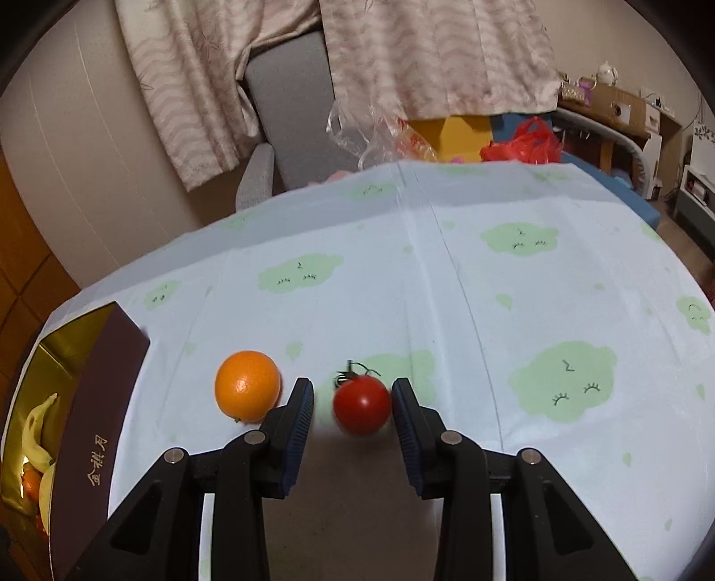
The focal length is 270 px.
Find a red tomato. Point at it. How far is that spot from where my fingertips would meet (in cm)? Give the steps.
Where the fingertips would meet: pixel (353, 387), depth ≈ 12.9 cm
Red tomato: pixel (361, 402), depth ≈ 10.9 cm
Forward = object depth − fingertip depth = 10.9 − 12.9 = -2.0 cm
Right of the fingertips ≈ 0.3 cm
Down from the fingertips ≈ 0.1 cm
Distance = √(forward² + right² + down²) = √((-2.0)² + 0.3² + 0.1²) = 2.0 cm
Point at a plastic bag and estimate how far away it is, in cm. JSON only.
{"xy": [537, 146], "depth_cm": 46.8}
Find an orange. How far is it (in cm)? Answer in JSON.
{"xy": [246, 388], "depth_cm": 12.5}
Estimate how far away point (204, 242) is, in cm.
31.0
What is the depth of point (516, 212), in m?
0.206
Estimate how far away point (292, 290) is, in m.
0.202
